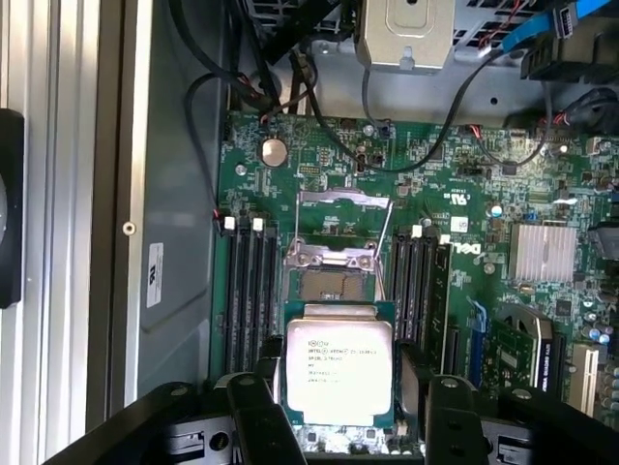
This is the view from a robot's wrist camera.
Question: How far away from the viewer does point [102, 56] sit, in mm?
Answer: 135

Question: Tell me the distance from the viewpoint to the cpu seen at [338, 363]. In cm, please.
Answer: 13.9

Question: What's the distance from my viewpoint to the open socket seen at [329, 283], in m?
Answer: 0.289

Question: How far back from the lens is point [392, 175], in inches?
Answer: 11.4

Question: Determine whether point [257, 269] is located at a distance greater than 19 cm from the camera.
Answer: yes

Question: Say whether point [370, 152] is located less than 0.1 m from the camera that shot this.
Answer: no

